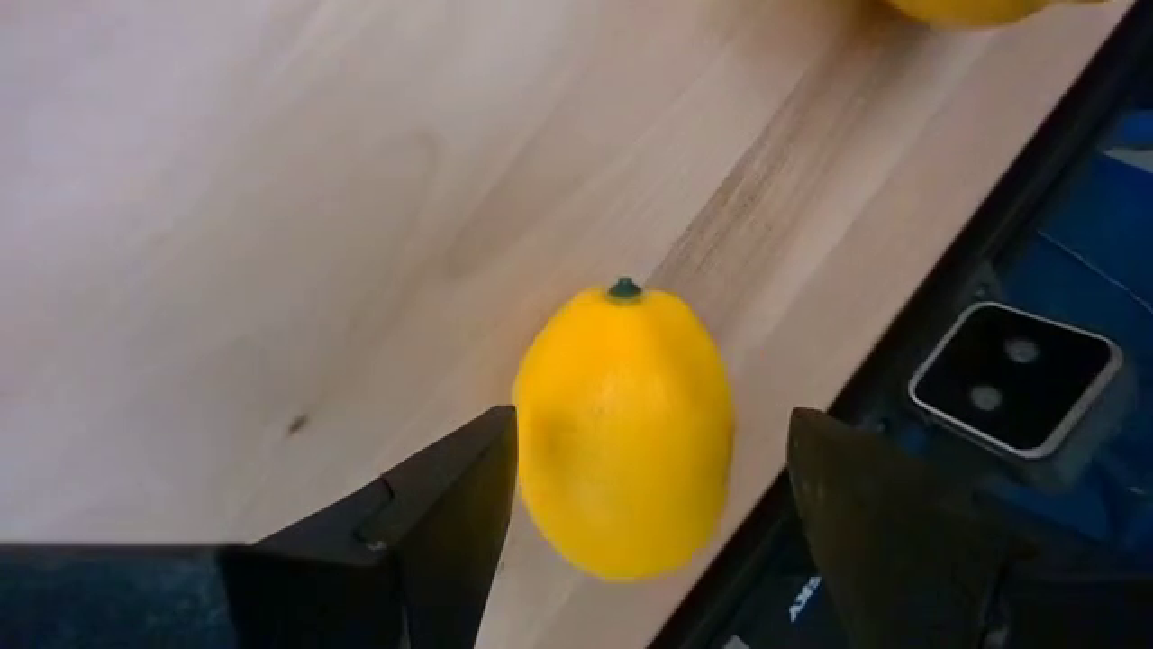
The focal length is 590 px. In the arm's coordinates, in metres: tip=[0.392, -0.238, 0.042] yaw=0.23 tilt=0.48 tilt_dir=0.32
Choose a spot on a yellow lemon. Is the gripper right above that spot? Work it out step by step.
Yellow lemon: at (626, 429)
Where the gripper would land: (626, 425)
Offset right in the picture ≈ 0.000 m
Offset up in the picture ≈ -0.001 m
Picture right, in the arm's axes = (cos(yaw), sin(yaw)) = (cos(0.23), sin(0.23)) = (0.974, 0.228)
Picture up, in the arm's axes = (-sin(yaw), cos(yaw)) = (-0.228, 0.974)
Move = offset right × picture right + offset up × picture up = 0.000 × (0.974, 0.228) + (-0.001) × (-0.228, 0.974) = (0.000, -0.001) m
Target = tip + move = (0.392, -0.238) + (0.000, -0.001) = (0.392, -0.239) m
Length of the move = √(0.000² + (-0.001)²) = 0.001 m
Lined up (within 0.02 m)? 0.001 < 0.02, so yes
